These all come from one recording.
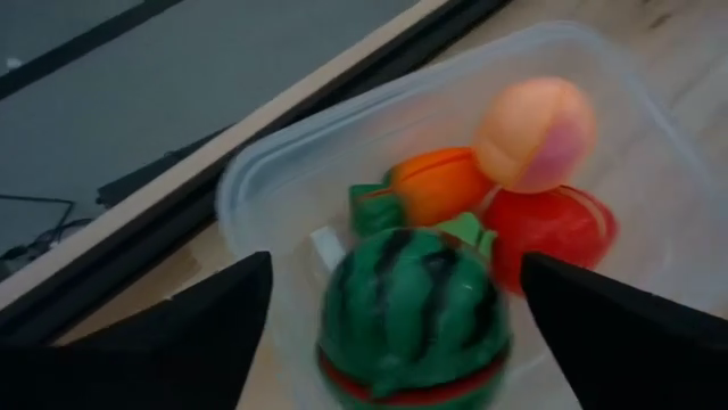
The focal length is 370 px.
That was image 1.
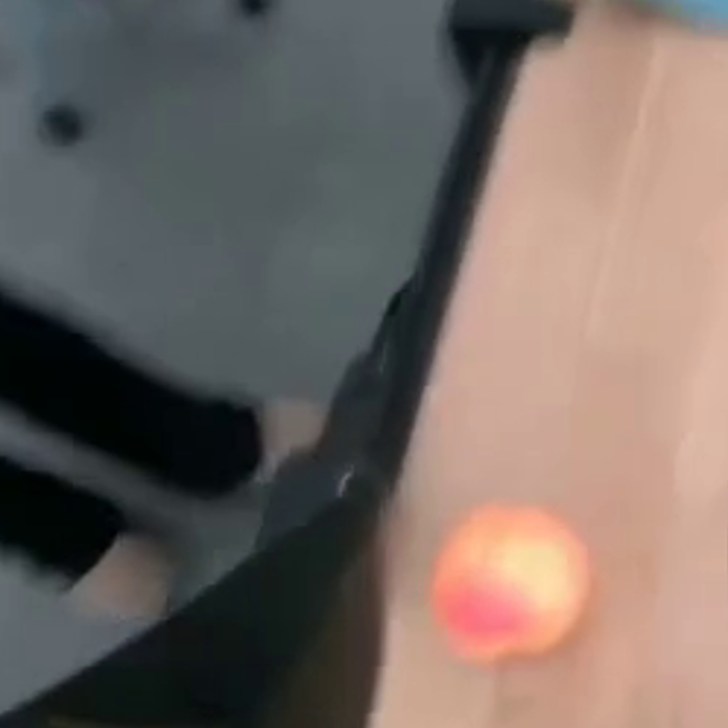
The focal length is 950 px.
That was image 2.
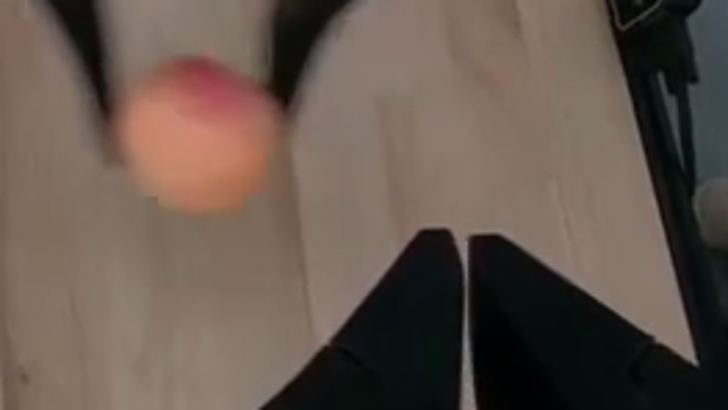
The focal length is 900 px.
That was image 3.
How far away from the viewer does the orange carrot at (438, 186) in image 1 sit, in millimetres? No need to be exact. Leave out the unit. 175
